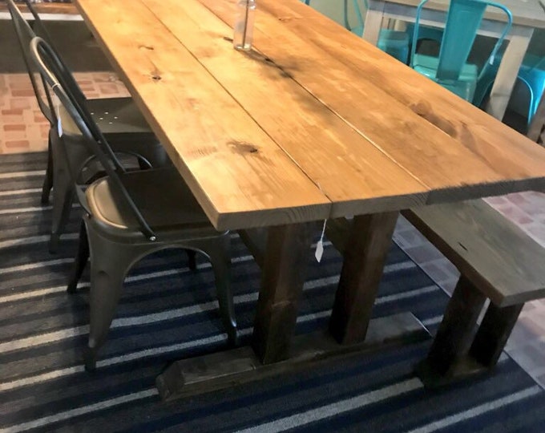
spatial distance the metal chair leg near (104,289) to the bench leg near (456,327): 0.9m.
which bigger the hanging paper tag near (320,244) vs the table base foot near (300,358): The table base foot.
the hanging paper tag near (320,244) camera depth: 1.9m.
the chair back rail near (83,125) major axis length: 0.6m.
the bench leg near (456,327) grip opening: 0.1m.
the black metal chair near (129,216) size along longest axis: 0.9m.
